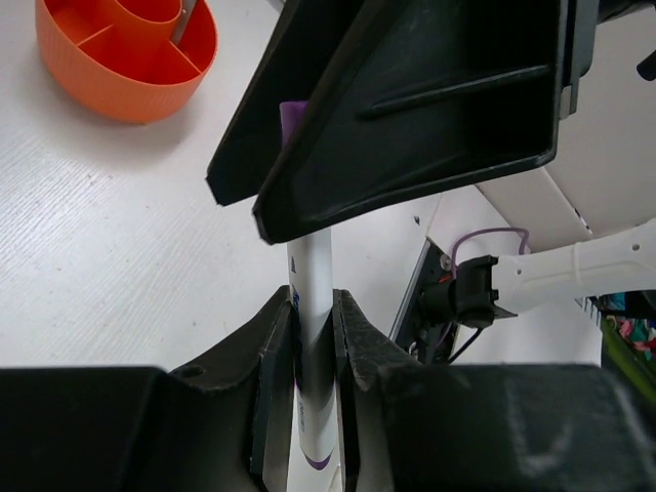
**Question:** Which object has the greater depth, the point at (572, 31) or the point at (32, 121)? Reply in plain English.
**Answer:** The point at (32, 121) sits farther back.

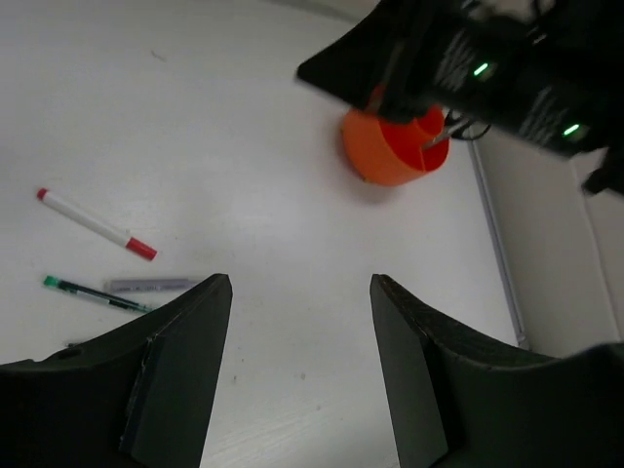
**Question:** Which object has the greater depth, the point at (175, 247) or the point at (529, 41)? Reply in plain English.
**Answer:** The point at (175, 247) sits farther back.

